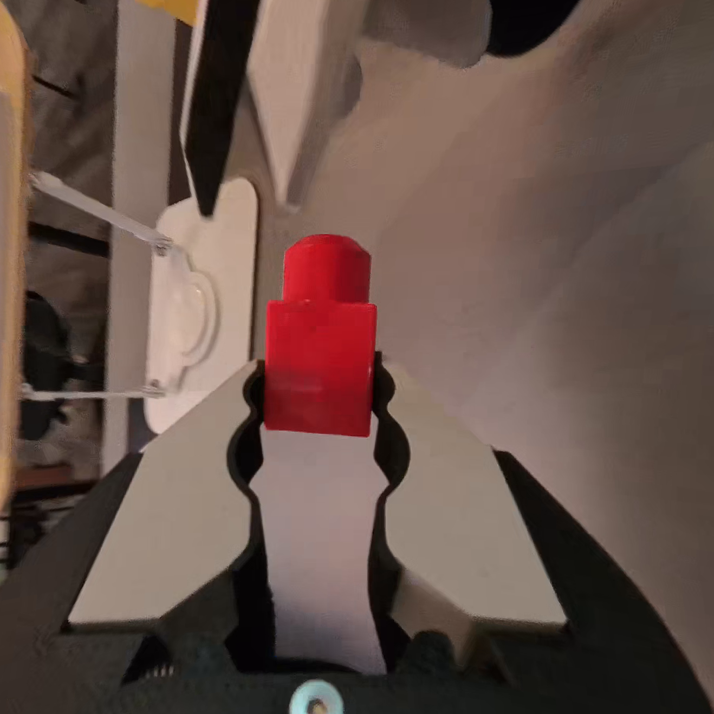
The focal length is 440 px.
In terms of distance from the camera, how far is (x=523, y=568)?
68mm

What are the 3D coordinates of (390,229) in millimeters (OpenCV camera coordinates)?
(18, -73, 278)

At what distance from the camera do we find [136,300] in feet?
1.576

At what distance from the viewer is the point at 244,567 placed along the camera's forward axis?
0.213 ft

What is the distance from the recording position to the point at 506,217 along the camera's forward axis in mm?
235

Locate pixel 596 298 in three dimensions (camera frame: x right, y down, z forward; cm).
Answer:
(10.3, -2.2, 20.6)

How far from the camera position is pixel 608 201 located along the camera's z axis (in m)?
0.208

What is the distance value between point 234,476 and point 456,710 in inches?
2.14

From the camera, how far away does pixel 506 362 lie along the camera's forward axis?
22.6cm

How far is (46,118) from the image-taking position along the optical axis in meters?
2.988

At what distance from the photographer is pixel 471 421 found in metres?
0.233

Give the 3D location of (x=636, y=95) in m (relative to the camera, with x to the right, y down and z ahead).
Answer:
(0.113, -0.105, 0.207)

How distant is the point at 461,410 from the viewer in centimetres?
23.7
